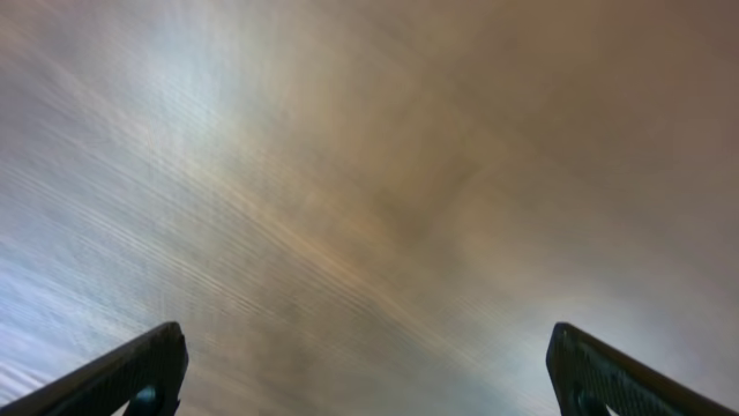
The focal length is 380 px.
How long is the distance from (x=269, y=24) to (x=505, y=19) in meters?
0.128

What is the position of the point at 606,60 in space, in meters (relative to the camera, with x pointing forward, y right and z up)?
(0.222, 0.142, 0.089)

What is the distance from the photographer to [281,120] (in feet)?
0.626

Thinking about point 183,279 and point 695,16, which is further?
point 695,16

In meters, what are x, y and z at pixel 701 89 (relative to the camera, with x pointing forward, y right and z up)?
(0.236, 0.211, 0.076)

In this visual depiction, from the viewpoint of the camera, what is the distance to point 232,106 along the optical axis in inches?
7.31

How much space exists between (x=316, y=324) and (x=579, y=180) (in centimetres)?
17.7

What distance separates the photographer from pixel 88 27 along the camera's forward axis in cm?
17.1

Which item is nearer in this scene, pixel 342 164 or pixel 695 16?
pixel 342 164

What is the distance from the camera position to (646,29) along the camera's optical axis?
22.5cm

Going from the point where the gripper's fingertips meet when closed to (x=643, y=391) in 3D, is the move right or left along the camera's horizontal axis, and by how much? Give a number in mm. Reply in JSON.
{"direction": "right", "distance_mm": 48}

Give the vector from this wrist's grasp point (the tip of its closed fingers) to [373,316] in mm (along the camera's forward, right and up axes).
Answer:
(115, 3, -26)

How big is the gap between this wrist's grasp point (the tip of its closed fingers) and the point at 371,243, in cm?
11.1

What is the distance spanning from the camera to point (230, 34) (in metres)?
0.182

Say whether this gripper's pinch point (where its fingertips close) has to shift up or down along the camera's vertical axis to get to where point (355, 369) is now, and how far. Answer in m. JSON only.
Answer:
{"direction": "down", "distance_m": 0.057}

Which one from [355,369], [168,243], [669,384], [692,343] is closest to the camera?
[669,384]

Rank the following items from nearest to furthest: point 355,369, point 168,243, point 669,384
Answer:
point 669,384 < point 168,243 < point 355,369

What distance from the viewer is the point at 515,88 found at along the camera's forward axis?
21.3 cm

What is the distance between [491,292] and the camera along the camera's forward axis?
8.76 inches

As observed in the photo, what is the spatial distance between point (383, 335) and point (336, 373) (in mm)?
34

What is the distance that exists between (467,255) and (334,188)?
0.086 m

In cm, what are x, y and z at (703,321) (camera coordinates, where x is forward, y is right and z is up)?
(25.6, 23.0, -7.8)

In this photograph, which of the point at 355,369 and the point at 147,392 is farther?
the point at 355,369

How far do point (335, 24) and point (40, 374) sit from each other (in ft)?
0.742

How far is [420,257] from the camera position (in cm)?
21.2

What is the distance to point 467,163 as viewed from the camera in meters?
0.212

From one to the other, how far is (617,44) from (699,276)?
0.165 m
